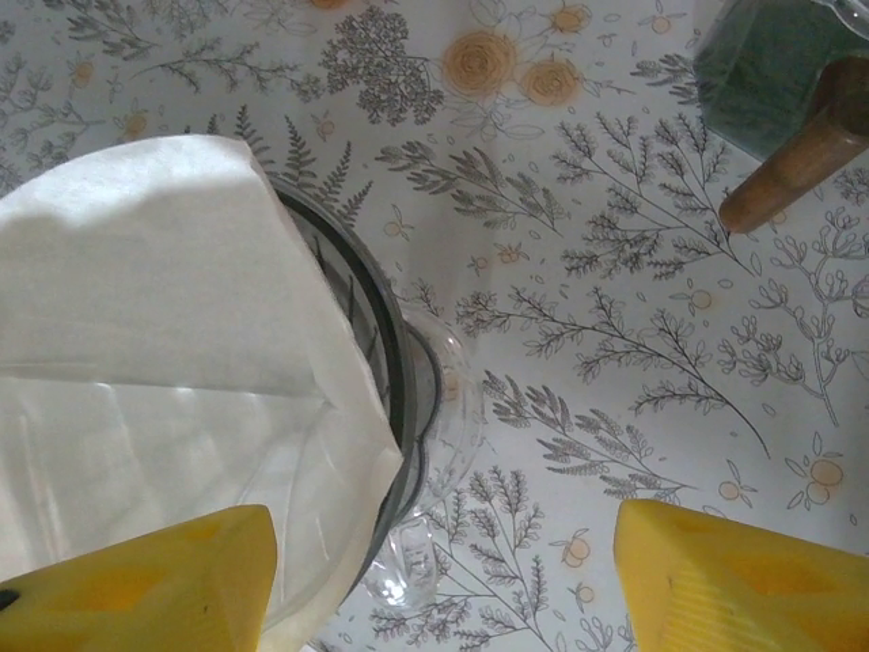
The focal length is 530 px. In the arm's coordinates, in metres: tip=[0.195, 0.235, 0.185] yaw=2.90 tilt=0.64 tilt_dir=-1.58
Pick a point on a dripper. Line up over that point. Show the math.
Dripper: at (350, 284)
Spot straight below the gripper: (503, 461)
Gap right in the image ≈ -0.017 m
Gap up in the image ≈ 0.045 m
Image right, in the arm's axes = (cos(yaw), sin(yaw)) = (cos(2.90), sin(2.90)) = (-0.971, 0.239)
Image up, in the arm's axes = (-sin(yaw), cos(yaw)) = (-0.239, -0.971)
Move = gap right × image right + gap up × image up = -0.017 × (-0.971, 0.239) + 0.045 × (-0.239, -0.971) = (0.006, -0.048) m
Target = tip + move = (0.195, 0.235) + (0.006, -0.048) = (0.201, 0.187) m
Distance to move = √(0.006² + (-0.048)²) = 0.048 m
Already lined up (within 0.02 m)? 0.048 ≥ 0.02, so no
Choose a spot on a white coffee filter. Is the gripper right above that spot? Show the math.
White coffee filter: at (151, 353)
Spot straight below the gripper: (503, 461)
Gap right in the image ≈ -0.076 m
Gap up in the image ≈ 0.037 m
Image right, in the arm's axes = (cos(yaw), sin(yaw)) = (cos(2.90), sin(2.90)) = (-0.971, 0.239)
Image up, in the arm's axes = (-sin(yaw), cos(yaw)) = (-0.239, -0.971)
Move = gap right × image right + gap up × image up = -0.076 × (-0.971, 0.239) + 0.037 × (-0.239, -0.971) = (0.065, -0.054) m
Target = tip + move = (0.195, 0.235) + (0.065, -0.054) = (0.260, 0.181) m
Distance to move = √(0.065² + (-0.054)²) = 0.085 m
Lined up (within 0.02 m)? 0.085 ≥ 0.02, so no
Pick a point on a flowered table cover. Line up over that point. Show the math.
Flowered table cover: at (611, 368)
Spot straight below the gripper: (503, 461)
Gap right in the image ≈ 0.054 m
Gap up in the image ≈ 0.043 m
Image right, in the arm's axes = (cos(yaw), sin(yaw)) = (cos(2.90), sin(2.90)) = (-0.971, 0.239)
Image up, in the arm's axes = (-sin(yaw), cos(yaw)) = (-0.239, -0.971)
Move = gap right × image right + gap up × image up = 0.054 × (-0.971, 0.239) + 0.043 × (-0.239, -0.971) = (-0.063, -0.029) m
Target = tip + move = (0.195, 0.235) + (-0.063, -0.029) = (0.132, 0.206) m
Distance to move = √((-0.063)² + (-0.029)²) = 0.069 m
Already lined up (within 0.02 m)? 0.069 ≥ 0.02, so no
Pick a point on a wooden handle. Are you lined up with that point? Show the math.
Wooden handle: at (801, 169)
Spot straight below the gripper: (503, 461)
Gap right in the image ≈ 0.115 m
Gap up in the image ≈ 0.106 m
Image right, in the arm's axes = (cos(yaw), sin(yaw)) = (cos(2.90), sin(2.90)) = (-0.971, 0.239)
Image up, in the arm's axes = (-sin(yaw), cos(yaw)) = (-0.239, -0.971)
Move = gap right × image right + gap up × image up = 0.115 × (-0.971, 0.239) + 0.106 × (-0.239, -0.971) = (-0.137, -0.075) m
Target = tip + move = (0.195, 0.235) + (-0.137, -0.075) = (0.058, 0.160) m
Distance to move = √((-0.137)² + (-0.075)²) = 0.156 m
Lined up (within 0.02 m)? 0.156 ≥ 0.02, so no
